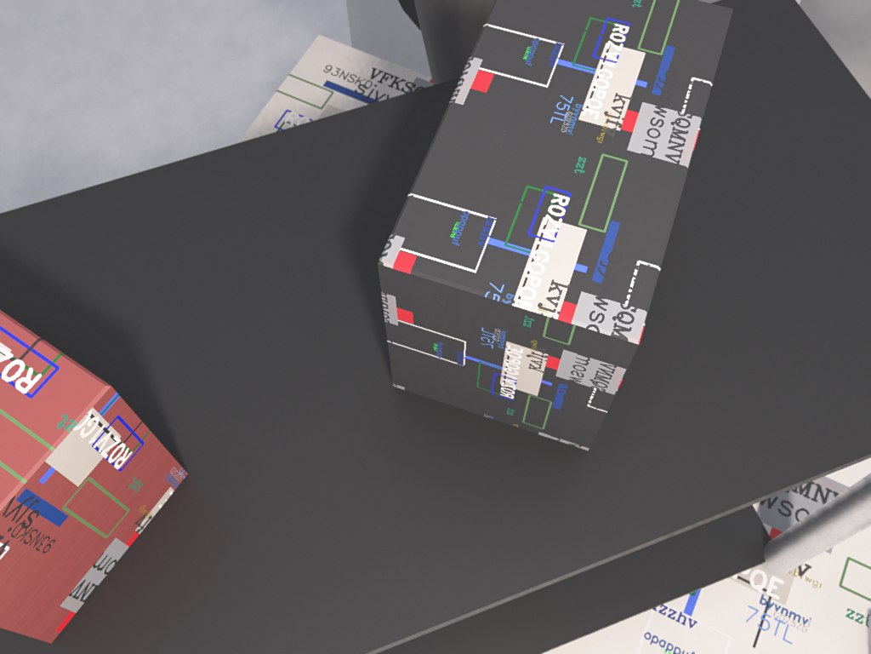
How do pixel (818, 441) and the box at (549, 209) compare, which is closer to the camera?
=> box at (549, 209)
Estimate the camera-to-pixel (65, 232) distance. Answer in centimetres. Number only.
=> 31.9
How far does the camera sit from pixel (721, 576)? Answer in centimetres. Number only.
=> 54.4
